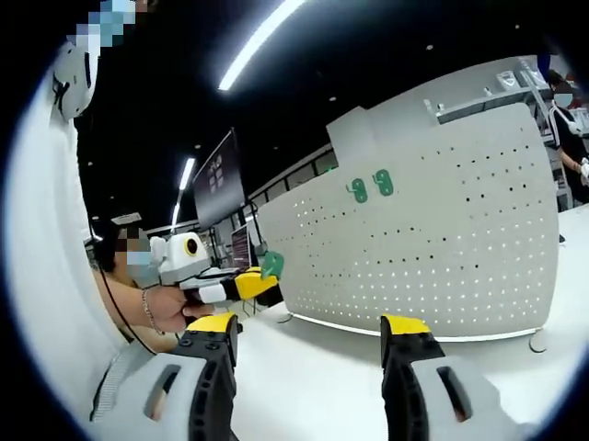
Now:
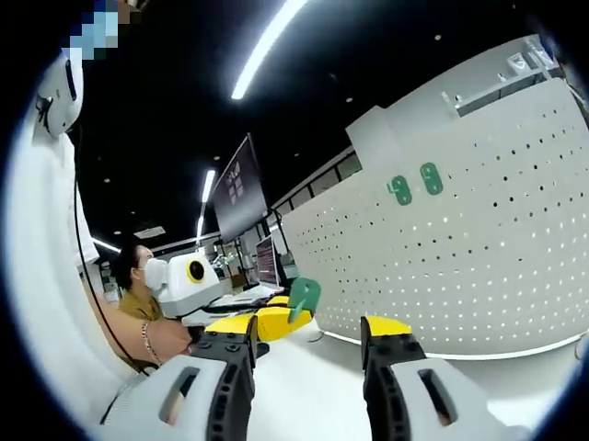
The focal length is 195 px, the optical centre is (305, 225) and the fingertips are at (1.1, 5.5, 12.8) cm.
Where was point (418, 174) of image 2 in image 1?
[372, 178]
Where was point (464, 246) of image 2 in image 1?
[425, 237]
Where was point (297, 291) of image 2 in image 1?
[267, 261]
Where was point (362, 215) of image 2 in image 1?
[331, 208]
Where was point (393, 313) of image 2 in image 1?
[361, 295]
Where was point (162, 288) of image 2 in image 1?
[163, 261]
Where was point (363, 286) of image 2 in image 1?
[331, 270]
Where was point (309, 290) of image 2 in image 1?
[276, 260]
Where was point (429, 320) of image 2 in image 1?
[393, 302]
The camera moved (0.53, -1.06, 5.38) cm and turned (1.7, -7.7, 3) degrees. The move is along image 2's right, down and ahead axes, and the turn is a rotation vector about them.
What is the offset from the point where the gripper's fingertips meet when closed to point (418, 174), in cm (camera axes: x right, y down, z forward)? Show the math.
In image 1: (372, 178)
Lens distortion: large, but it has little effect on this depth
With the camera's turn undone = (372, 178) rotated by (-1.7, 7.7, -3) degrees = (400, 177)
Shift in x = 400 - 418 = -18 px
Pixels from centre = 400 - 305 = 95 px
Depth = (focal length * move right - pixels from centre * move ahead) / shift = (195 * 0.53 - 95 * 5.38) / (-18) = (103.35 - 511.1) / (-18) = -407.75 / (-18) = 22.7 cm
Right of the camera ≈ 15.3 cm
Down from the camera ≈ -7.1 cm
From the fingertips = (right, down, depth) - fingertips = (15.3, -7.1, 22.7) - (1.1, 5.5, 12.8) = (14.2, -12.6, 9.9) cm
Between the fingers? no
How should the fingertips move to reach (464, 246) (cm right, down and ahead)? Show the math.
In image 1: (425, 237)
Lens distortion: too large to triangulate
Estimated depth ≈ 19.8 cm
Right of the camera ≈ 21.5 cm
Down from the camera ≈ 2.8 cm
From the fingertips = (right, down, depth) - fingertips = (21.5, 2.8, 19.8) - (1.1, 5.5, 12.8) = (20.4, -2.7, 7.0) cm
Between the fingers? no
